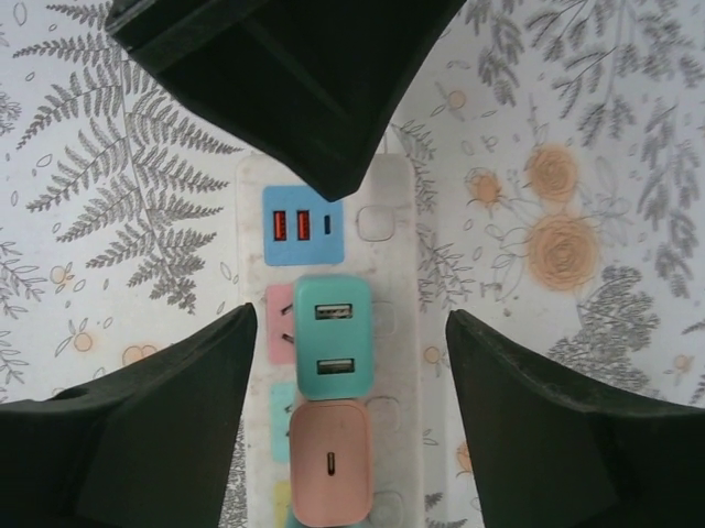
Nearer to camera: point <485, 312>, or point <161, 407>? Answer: point <161, 407>
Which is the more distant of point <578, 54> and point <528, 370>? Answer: point <578, 54>
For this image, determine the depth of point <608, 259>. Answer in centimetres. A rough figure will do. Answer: approx. 23 centimeters
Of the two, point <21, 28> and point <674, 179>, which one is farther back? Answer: point <674, 179>
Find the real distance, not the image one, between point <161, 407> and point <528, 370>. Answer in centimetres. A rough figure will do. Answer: approx. 7 centimeters
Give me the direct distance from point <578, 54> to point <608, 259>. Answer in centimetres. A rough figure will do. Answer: approx. 11 centimeters
